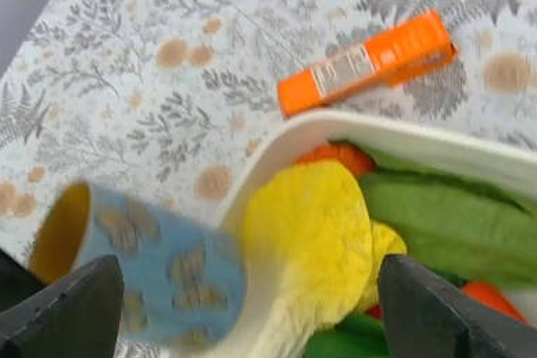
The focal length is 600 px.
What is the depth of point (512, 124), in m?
0.506
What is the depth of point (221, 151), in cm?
60.8
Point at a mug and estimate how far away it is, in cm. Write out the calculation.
Pixel: (165, 261)
Edges: (37, 233), (241, 311)
Apparent size = √((241 − 37)² + (311 − 233)²) = 218 px
True size ≈ 13.0 cm
Depth = focal length × true size / apparent size = 600 × 13.0 / 218 = 35.8 cm
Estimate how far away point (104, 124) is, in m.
0.685
